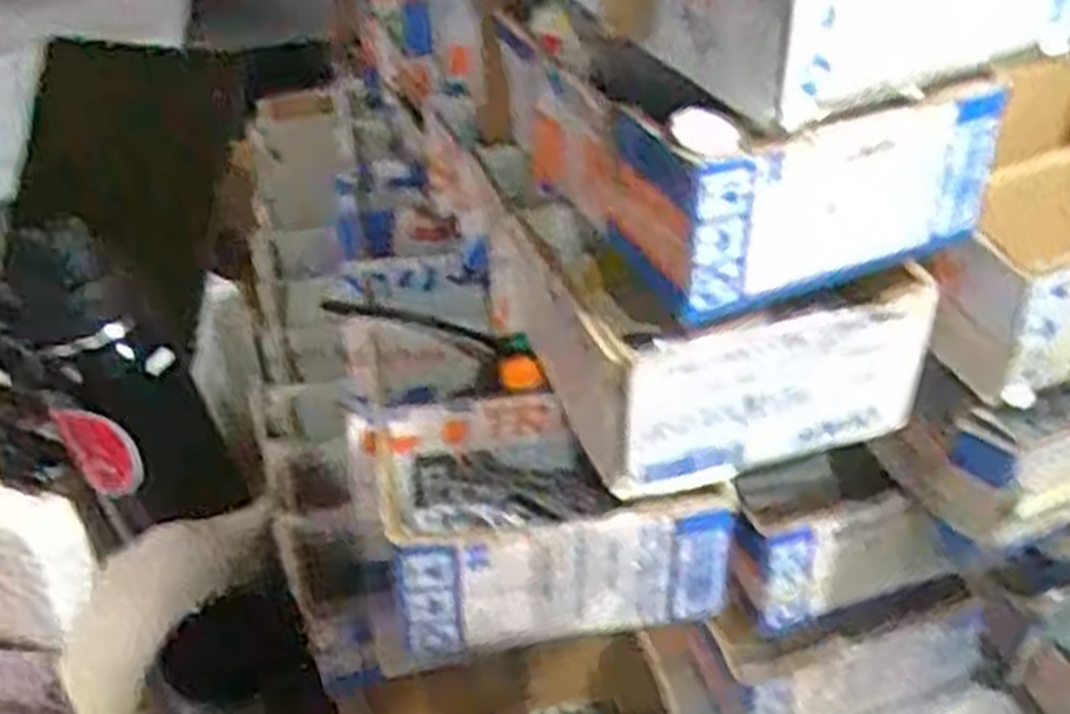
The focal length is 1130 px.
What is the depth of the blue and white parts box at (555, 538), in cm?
53.1
